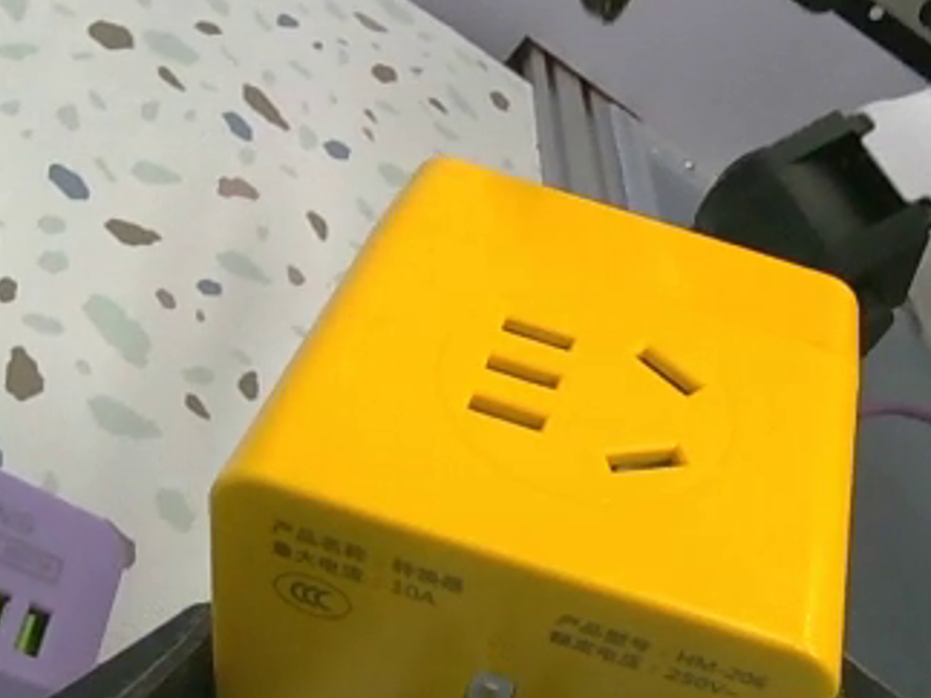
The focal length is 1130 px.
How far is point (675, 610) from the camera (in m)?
0.098
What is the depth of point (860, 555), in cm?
58.9
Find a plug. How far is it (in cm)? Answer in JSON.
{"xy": [528, 509], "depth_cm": 10.2}
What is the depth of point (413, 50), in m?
0.608
